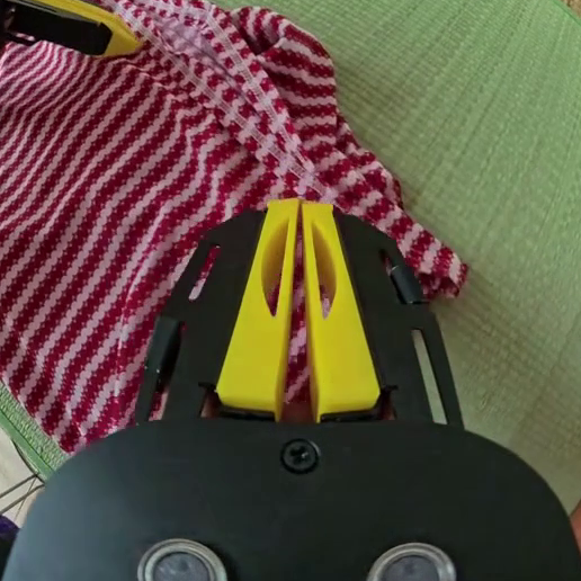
measured depth of pixel (x=556, y=246)	10 inches
distance from camera to pixel (x=88, y=373)	9 inches
depth at pixel (x=86, y=419)	9 inches
pixel (x=511, y=309) camera depth	10 inches
